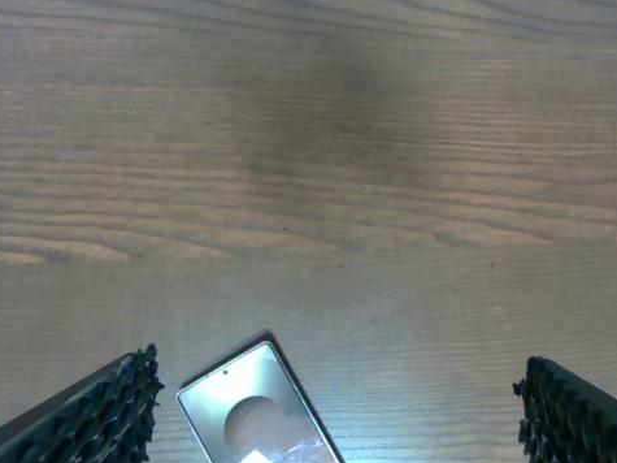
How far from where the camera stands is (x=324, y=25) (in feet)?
1.225

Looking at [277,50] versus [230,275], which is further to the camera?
[277,50]

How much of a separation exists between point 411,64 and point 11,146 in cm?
33.3

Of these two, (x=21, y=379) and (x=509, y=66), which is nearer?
(x=21, y=379)

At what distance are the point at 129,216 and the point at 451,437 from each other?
30.4cm

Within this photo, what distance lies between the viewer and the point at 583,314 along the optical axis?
13.22 inches

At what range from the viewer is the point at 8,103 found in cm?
35.4

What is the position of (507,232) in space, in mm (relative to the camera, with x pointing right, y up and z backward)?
(170, -1, -346)

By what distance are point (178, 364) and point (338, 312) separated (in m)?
0.125

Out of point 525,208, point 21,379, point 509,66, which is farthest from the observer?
point 509,66

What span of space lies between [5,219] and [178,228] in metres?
0.127

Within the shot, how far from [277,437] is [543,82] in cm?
38.2

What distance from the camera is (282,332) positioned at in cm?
32.9

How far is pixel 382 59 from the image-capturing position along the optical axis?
0.369 m

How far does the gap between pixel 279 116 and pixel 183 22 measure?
117mm

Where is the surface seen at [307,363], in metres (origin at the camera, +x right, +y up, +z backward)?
(0.000, -0.101, -0.325)

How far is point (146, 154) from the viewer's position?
0.350 metres

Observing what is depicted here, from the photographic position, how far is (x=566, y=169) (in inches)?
14.05

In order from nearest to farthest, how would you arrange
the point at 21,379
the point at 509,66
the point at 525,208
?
the point at 21,379
the point at 525,208
the point at 509,66

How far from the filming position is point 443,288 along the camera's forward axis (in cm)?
33.7

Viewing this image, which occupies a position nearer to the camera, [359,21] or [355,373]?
[355,373]

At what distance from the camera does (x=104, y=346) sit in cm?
32.4

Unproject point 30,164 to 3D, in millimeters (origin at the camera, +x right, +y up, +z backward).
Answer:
(-214, 52, -346)
